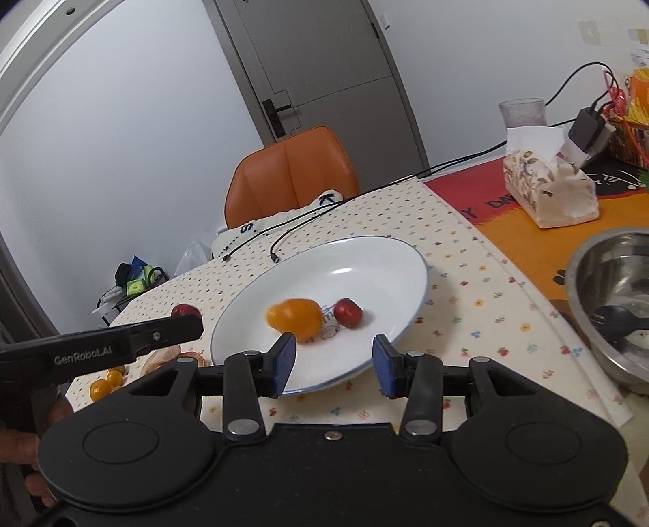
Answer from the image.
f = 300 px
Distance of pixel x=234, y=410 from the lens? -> 63 mm.
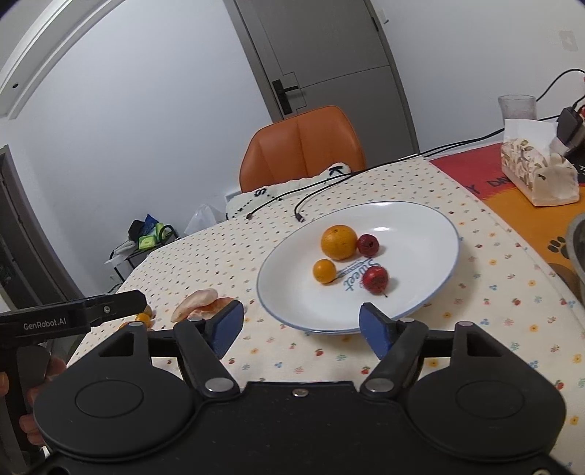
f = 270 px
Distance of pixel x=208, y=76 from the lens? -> 1480 mm.
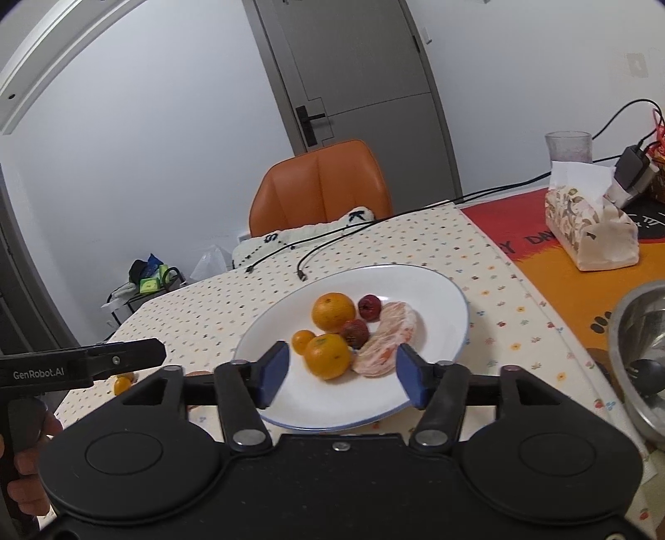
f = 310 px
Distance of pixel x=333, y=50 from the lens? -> 1392 mm.
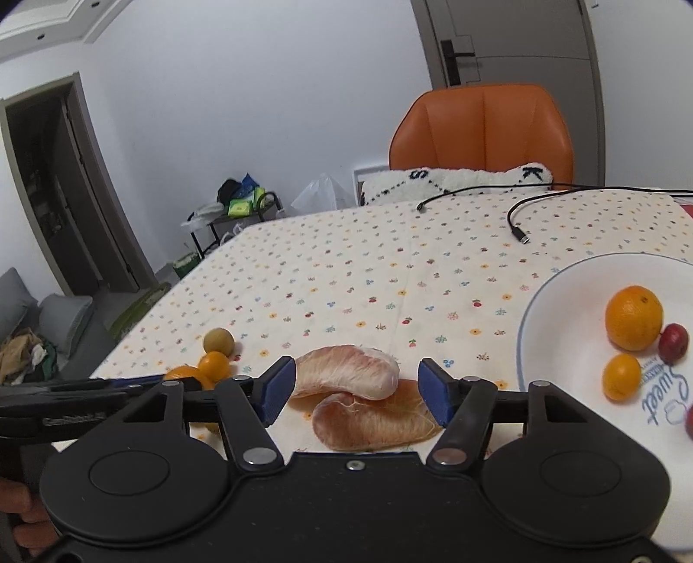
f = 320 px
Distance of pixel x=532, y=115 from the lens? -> 596 mm.
